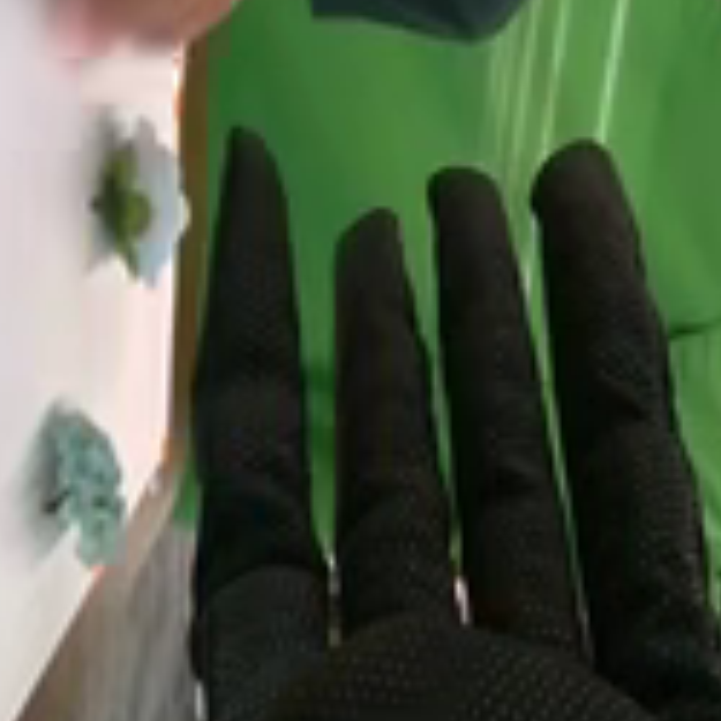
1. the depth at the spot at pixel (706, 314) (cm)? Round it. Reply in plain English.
The camera is separated from the spot at pixel (706, 314) by 139cm.
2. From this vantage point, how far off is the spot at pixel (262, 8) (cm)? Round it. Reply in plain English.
The spot at pixel (262, 8) sits 144cm from the camera.
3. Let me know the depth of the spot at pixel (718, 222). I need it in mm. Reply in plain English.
In this image, the depth of the spot at pixel (718, 222) is roughly 1365mm.
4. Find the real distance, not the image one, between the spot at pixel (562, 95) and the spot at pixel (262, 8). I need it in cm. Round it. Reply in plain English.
distance from the spot at pixel (562, 95) to the spot at pixel (262, 8) is roughly 66cm
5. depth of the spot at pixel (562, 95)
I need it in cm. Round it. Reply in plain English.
The spot at pixel (562, 95) lies at roughly 138cm from the camera.
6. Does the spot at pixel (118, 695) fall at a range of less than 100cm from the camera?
no
